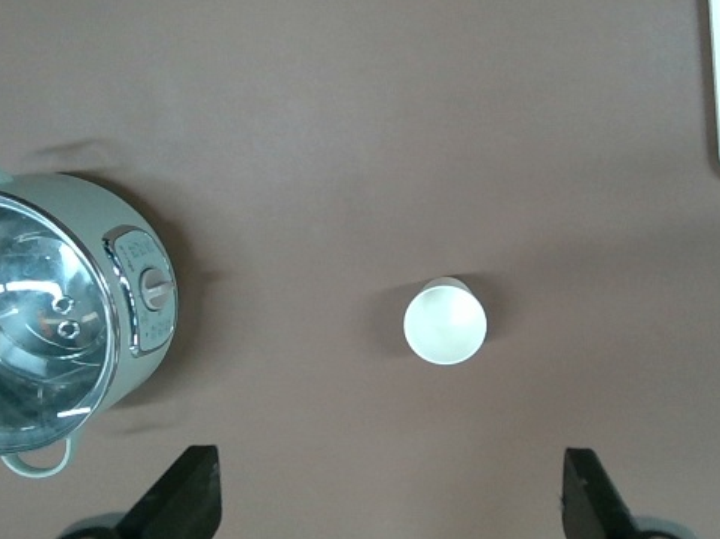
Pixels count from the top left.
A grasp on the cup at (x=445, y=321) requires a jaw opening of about 3 inches.
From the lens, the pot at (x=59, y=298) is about 21 inches away.
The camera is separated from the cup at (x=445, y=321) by 21 inches.
